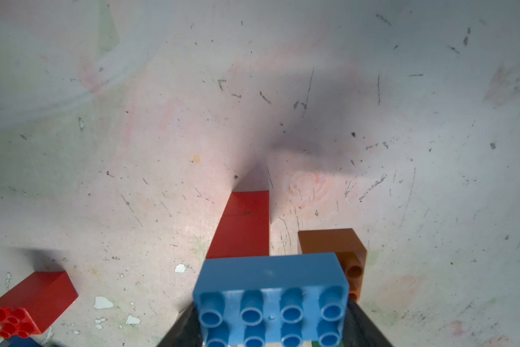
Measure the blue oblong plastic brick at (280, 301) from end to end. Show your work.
Actual size ~ 5.7 cm
Endpoints: (196, 305), (346, 299)
Apparent size = sqrt((346 - 196)**2 + (305 - 299)**2) = 150 px
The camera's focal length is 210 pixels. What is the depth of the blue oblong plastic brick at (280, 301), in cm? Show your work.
Distance from the camera = focal length * actual size / apparent size = 210 * 5.7 / 150 = 8.0 cm
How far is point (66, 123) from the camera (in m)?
0.16
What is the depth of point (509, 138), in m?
0.16
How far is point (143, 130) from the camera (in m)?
0.16
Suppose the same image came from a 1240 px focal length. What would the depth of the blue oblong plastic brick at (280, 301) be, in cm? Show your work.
Distance from the camera = focal length * actual size / apparent size = 1240 * 5.7 / 150 = 47.1 cm
